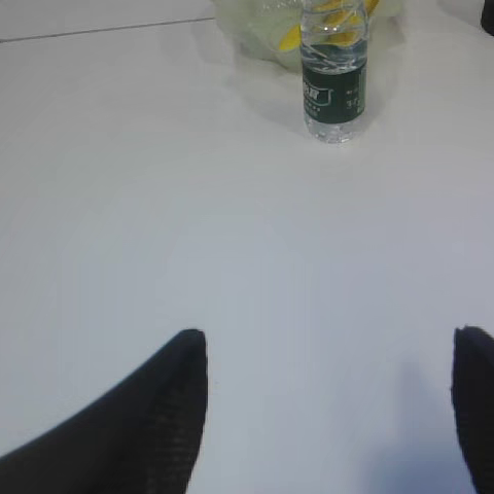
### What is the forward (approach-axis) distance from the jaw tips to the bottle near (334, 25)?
Roughly 13.3 inches.

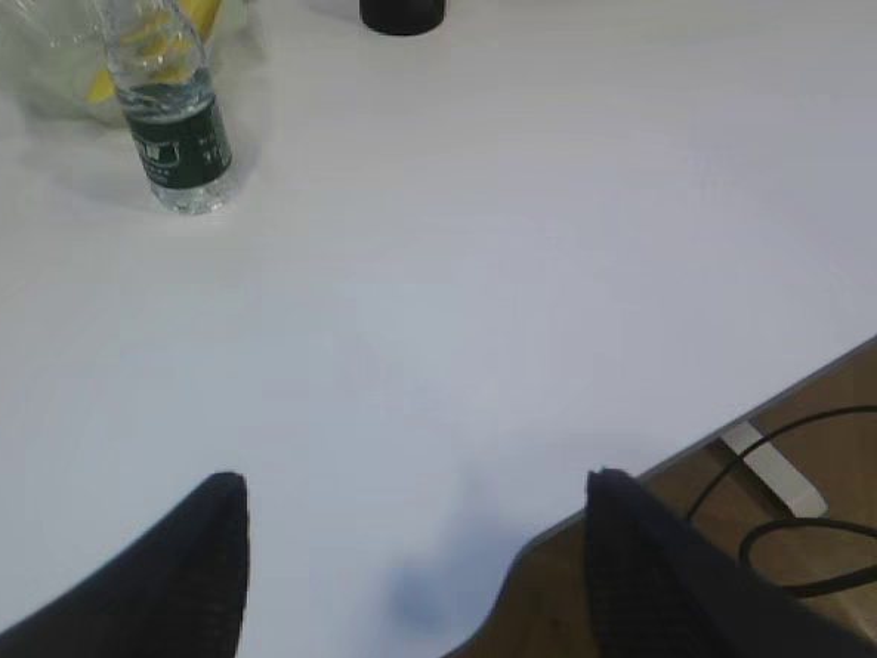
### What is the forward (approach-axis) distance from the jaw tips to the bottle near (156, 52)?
Roughly 13.9 inches.

